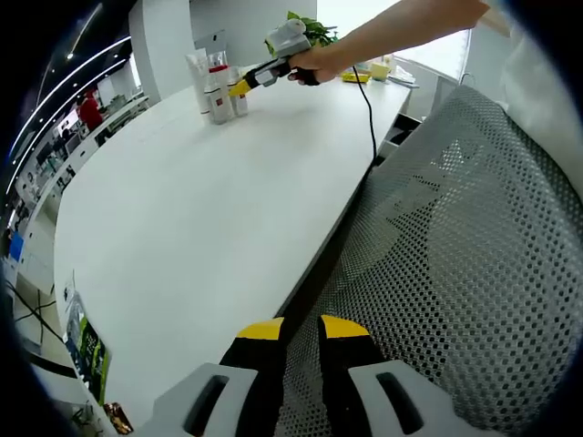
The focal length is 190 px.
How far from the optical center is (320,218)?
0.644ft

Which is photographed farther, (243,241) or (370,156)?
(370,156)

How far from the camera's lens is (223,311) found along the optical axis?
5.65 inches

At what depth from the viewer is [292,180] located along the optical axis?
9.02 inches

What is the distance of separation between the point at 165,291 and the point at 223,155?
0.703 feet

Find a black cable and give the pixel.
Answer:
(371,125)

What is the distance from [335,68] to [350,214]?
0.985 ft

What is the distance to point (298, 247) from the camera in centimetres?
17.9

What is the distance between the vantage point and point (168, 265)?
0.166 metres

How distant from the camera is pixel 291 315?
0.500 ft

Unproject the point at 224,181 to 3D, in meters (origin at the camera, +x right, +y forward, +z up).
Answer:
(-0.099, 0.233, 0.062)

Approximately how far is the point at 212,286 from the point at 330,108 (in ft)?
1.364

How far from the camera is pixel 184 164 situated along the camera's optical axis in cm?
26.3

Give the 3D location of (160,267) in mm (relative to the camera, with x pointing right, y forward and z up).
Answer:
(-149, 164, -41)

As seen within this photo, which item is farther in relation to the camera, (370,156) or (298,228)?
(370,156)

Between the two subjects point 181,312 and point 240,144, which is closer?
point 181,312

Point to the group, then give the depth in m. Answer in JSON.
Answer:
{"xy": [217, 86], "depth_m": 0.274}

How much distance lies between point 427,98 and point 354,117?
176.8 cm

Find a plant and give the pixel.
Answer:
(309, 31)

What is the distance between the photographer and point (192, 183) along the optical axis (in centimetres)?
23.4
